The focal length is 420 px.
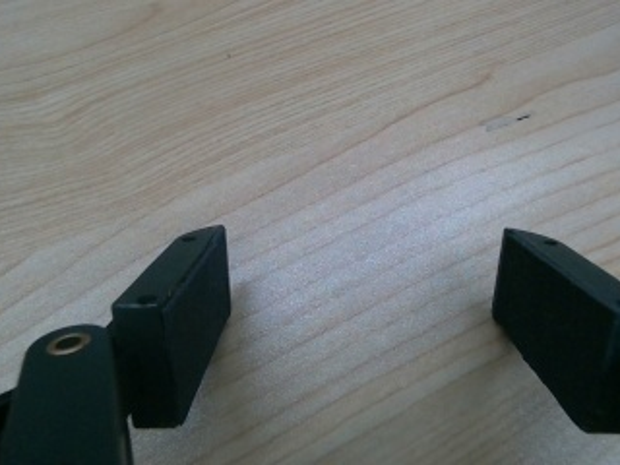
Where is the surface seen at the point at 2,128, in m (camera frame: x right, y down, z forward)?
(-0.101, -0.034, 0.140)

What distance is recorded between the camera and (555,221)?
0.389 ft

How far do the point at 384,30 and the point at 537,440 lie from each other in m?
0.145

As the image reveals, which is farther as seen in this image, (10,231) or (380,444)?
(10,231)

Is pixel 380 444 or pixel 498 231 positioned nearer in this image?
pixel 380 444

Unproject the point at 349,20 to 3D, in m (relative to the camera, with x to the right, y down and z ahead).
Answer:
(0.016, -0.083, 0.164)

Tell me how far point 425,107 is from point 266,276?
79mm

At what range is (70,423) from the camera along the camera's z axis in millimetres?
49

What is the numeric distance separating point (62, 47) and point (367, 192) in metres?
0.129

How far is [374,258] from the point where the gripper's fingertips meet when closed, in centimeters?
0.5

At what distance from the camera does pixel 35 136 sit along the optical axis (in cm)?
13.8

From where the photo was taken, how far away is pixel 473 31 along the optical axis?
0.160 metres

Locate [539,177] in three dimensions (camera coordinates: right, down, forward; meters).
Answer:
(0.070, -0.017, 0.126)

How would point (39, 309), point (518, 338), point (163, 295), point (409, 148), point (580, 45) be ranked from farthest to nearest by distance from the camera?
1. point (580, 45)
2. point (409, 148)
3. point (39, 309)
4. point (518, 338)
5. point (163, 295)

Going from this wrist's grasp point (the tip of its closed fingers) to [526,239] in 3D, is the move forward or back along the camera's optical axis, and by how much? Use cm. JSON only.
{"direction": "back", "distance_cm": 3.1}

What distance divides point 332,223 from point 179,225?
0.143 ft

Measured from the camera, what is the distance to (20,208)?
0.409ft

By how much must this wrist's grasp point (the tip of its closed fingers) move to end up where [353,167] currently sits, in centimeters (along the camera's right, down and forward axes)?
(0.1, -2.8, 1.6)

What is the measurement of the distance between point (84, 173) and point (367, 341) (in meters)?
0.099

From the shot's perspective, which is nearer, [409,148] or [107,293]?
[107,293]

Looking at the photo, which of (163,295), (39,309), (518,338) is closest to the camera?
(163,295)

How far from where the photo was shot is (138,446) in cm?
9.1

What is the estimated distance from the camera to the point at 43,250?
0.118 m

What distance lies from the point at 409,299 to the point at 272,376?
0.130 ft

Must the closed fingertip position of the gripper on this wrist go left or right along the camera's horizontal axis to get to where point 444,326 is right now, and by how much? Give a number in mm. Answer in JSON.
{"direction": "right", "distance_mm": 21}

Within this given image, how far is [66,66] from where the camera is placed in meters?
0.154

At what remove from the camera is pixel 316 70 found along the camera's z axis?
151mm
